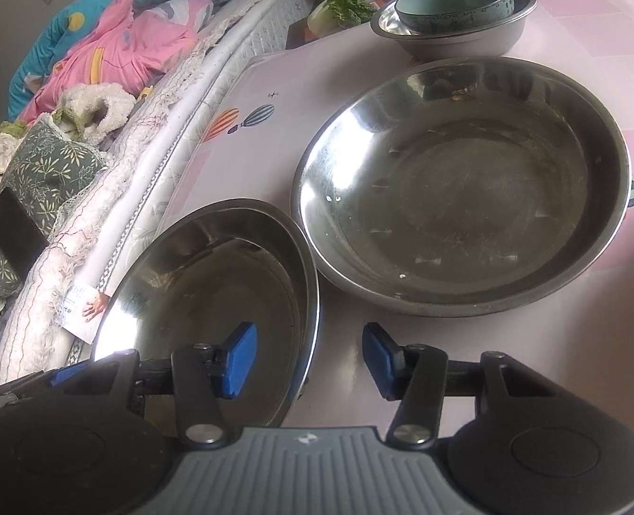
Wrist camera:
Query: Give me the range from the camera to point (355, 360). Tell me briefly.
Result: About 6.9 in from the camera.
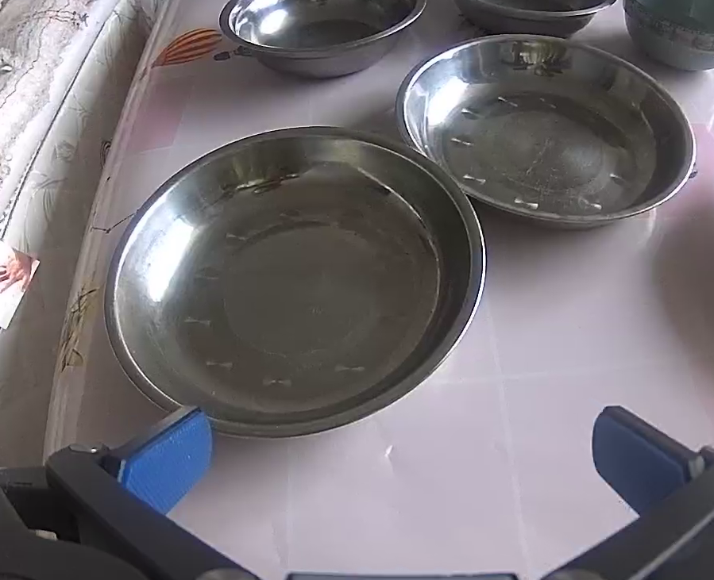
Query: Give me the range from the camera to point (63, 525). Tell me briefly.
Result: About 3.4 in from the camera.
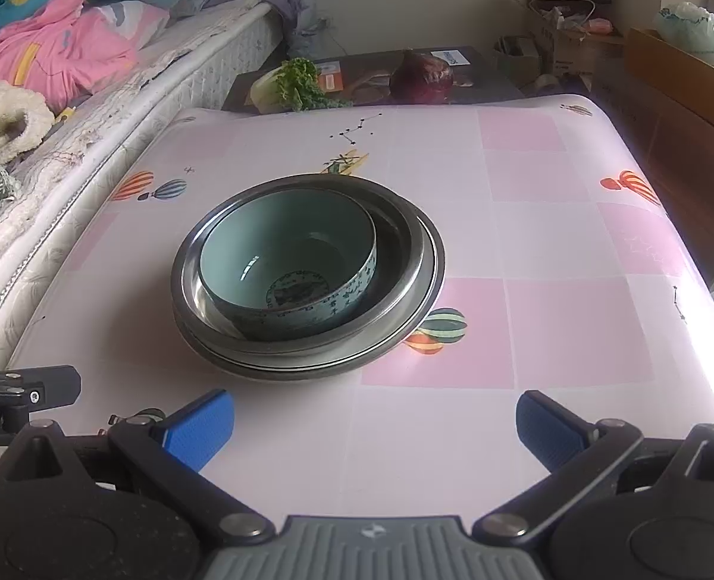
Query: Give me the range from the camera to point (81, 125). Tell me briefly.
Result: About 23.0 in from the camera.
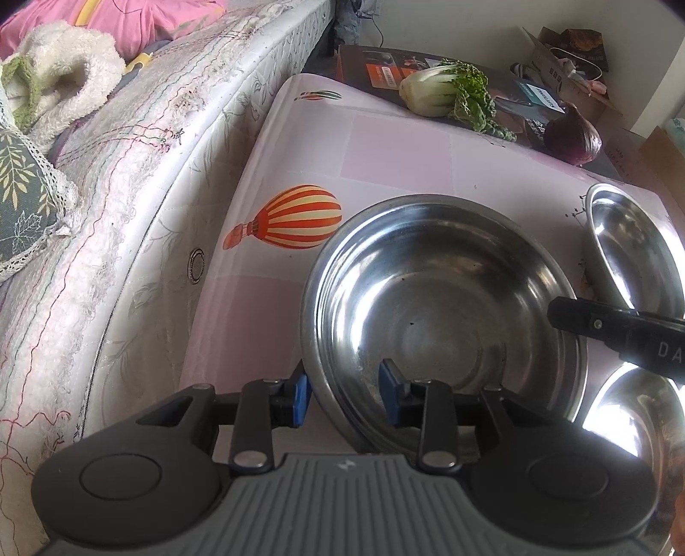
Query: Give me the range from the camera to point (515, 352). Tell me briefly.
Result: About 6.8 in from the camera.
